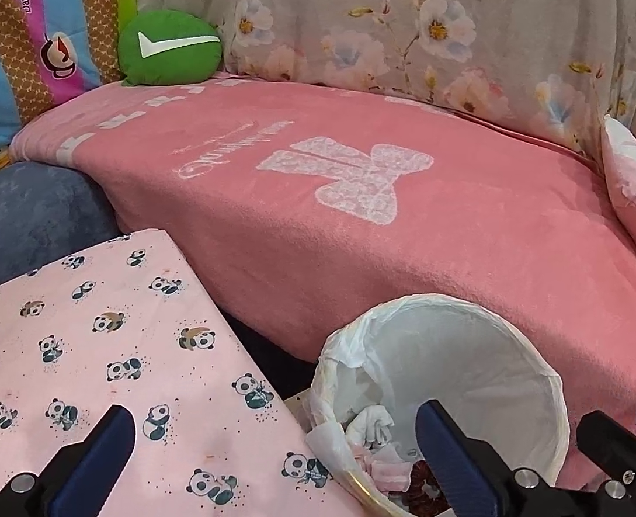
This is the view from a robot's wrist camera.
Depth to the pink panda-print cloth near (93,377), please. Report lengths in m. 0.263
